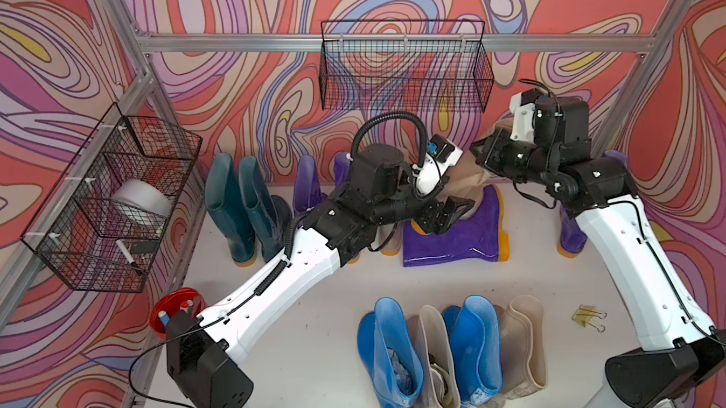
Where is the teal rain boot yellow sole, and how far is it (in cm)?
(228, 211), 83.4 cm
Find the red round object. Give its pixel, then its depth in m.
(170, 303), 0.823 m
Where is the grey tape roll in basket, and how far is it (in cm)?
(135, 198), 74.5 cm
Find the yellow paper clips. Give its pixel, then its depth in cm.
(580, 317), 93.5 cm
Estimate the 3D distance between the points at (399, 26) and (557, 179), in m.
0.594
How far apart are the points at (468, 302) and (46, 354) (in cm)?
73.0
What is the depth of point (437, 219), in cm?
63.7
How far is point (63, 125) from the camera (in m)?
0.713
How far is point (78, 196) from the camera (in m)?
0.683
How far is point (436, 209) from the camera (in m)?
0.600
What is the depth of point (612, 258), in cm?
48.6
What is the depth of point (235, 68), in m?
0.976
